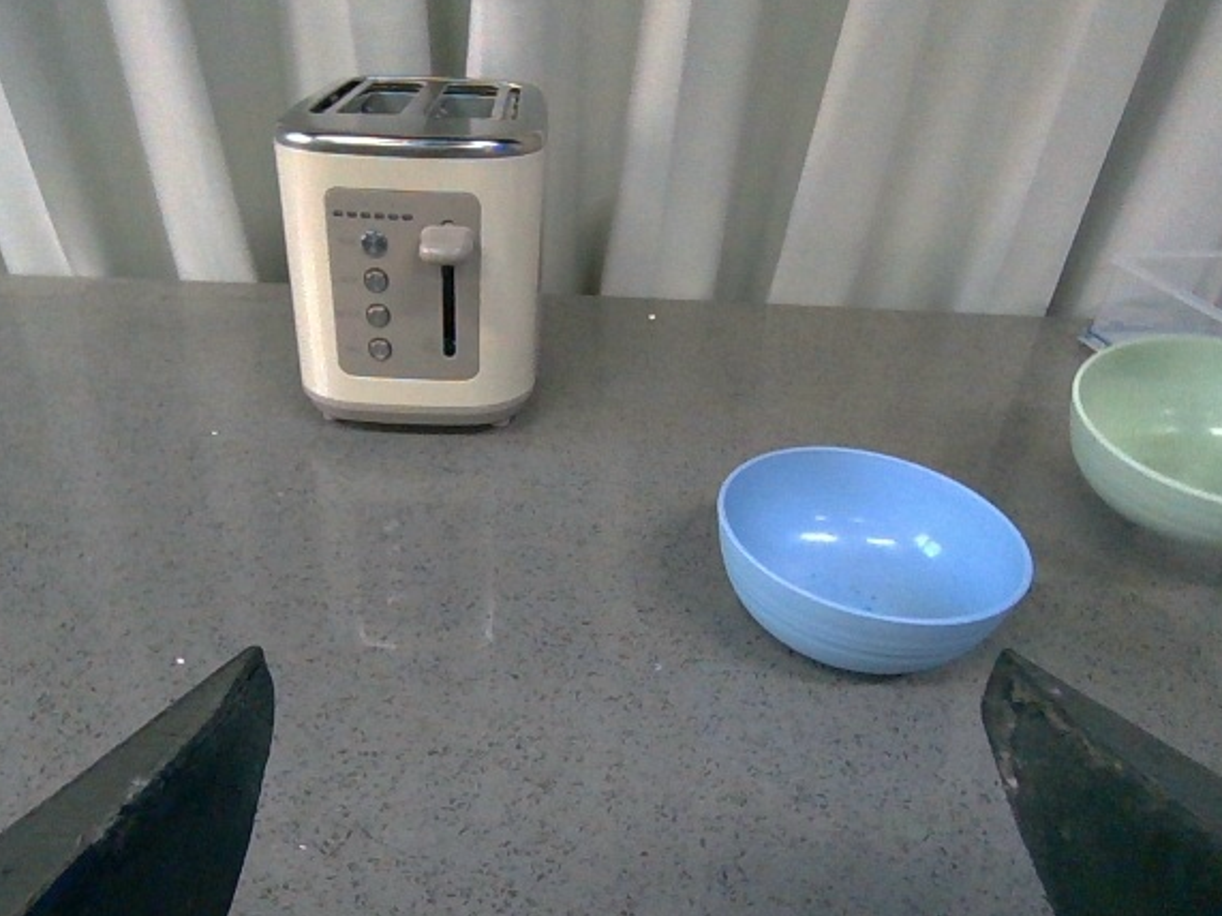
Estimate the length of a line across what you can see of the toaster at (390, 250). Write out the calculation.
Physical size ≈ 14.2 cm
Endpoints: (287, 250), (540, 250)
Size in pixels = 540 - 287 = 253 px
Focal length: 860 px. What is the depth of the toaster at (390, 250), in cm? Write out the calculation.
Distance from the camera = focal length · physical size / size in pixels = 860 · 14.2 / 253 = 48.3 cm
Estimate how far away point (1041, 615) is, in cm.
41.2
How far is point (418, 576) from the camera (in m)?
0.421
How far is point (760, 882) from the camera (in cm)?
28.5
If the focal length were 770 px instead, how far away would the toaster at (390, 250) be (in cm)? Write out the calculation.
Distance from the camera = focal length · physical size / size in pixels = 770 · 14.2 / 253 = 43.2 cm
